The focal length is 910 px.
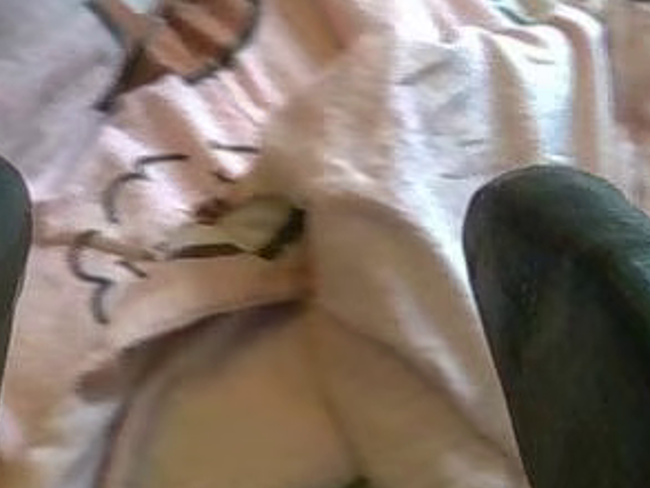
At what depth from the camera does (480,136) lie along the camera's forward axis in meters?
0.37

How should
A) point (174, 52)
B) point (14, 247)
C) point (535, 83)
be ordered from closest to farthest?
point (14, 247) → point (535, 83) → point (174, 52)

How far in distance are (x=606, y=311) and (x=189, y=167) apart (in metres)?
0.38

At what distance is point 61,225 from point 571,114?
23.5 centimetres

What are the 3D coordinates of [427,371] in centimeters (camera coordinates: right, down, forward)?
(3.5, 4.5, 33.0)

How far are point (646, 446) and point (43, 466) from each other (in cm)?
28.3

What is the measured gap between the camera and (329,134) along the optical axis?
0.35m

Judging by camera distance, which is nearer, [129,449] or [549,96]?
[129,449]

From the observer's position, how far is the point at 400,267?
33.1 centimetres

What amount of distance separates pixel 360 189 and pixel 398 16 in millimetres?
217

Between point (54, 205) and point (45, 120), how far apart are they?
1.88 inches

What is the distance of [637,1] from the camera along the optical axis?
1.408 ft

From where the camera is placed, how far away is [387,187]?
1.095 feet

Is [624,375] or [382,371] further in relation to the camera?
[382,371]

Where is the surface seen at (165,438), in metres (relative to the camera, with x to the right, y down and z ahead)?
(-0.062, 0.075, 0.346)

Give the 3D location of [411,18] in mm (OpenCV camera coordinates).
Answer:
(49, -130, 516)

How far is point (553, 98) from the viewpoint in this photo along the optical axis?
1.274ft

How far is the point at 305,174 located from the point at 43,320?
13.5cm

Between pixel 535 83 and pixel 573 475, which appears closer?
pixel 573 475

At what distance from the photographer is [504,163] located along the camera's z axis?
365 mm

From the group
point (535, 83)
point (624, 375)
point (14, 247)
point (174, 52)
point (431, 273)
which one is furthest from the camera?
point (174, 52)

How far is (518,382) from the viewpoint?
98mm

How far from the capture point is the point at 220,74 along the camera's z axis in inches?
19.57
